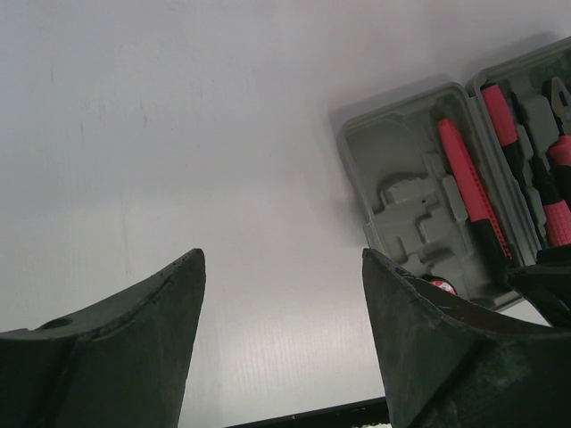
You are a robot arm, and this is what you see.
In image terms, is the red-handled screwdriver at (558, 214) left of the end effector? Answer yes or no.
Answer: no
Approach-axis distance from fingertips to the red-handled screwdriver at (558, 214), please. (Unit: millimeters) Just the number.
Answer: 115
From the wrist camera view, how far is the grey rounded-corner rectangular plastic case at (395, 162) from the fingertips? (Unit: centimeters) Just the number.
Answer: 19.7
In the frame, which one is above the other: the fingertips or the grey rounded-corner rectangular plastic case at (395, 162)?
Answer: the grey rounded-corner rectangular plastic case at (395, 162)
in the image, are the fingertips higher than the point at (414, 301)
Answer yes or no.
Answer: yes
